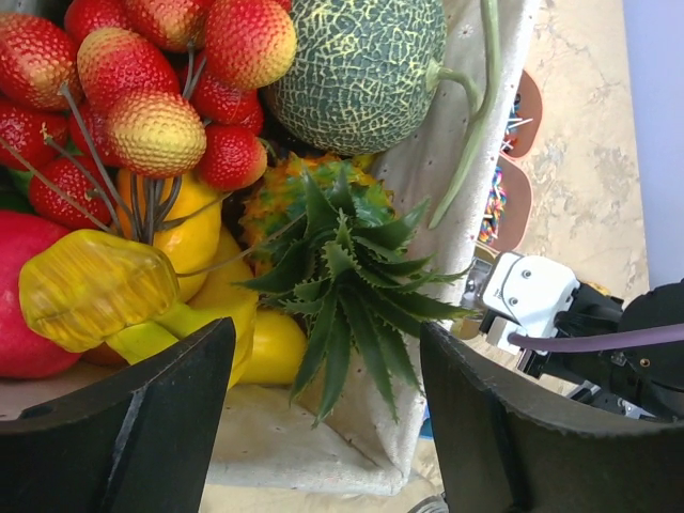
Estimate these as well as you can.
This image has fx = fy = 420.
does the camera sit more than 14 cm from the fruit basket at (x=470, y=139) yep
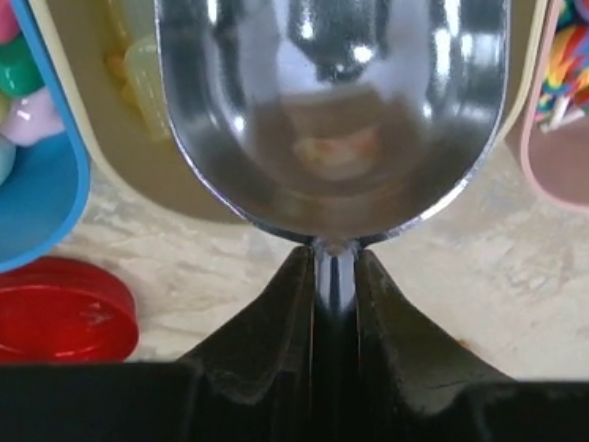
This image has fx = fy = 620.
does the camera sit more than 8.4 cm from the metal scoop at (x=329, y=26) yep
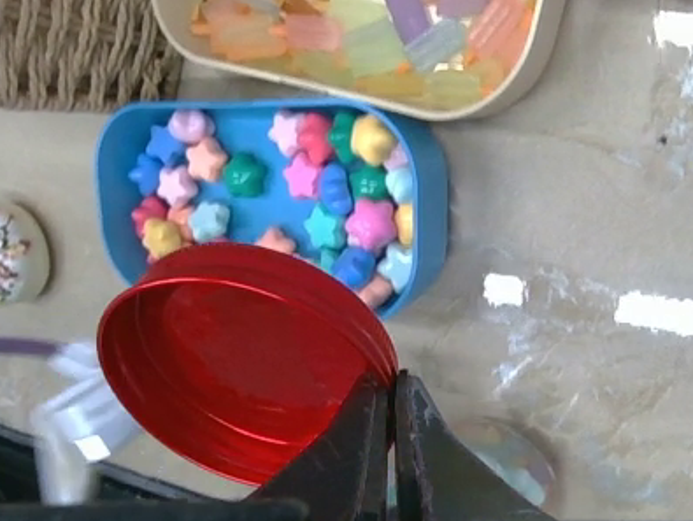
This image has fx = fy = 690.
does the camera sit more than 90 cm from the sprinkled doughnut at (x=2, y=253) nope
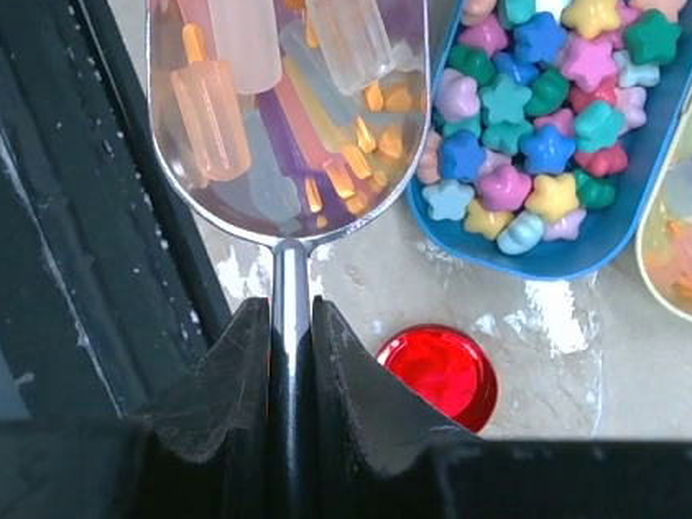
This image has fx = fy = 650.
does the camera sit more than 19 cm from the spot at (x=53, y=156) yep
